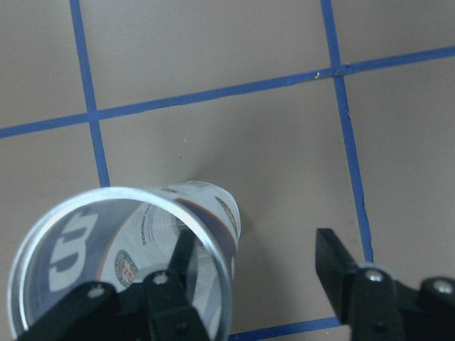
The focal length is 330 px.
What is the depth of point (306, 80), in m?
0.323
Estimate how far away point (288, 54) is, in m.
0.324
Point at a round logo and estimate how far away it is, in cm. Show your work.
Pixel: (125, 266)
Edges: (116, 273), (133, 263)
Size in pixels = sqrt((133 - 116)**2 + (273 - 263)**2) = 20 px
True size ~ 1.2 cm
Distance = focal length * true size / size in pixels = 330 * 1.2 / 20 = 19.8 cm
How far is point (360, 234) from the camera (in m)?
0.320
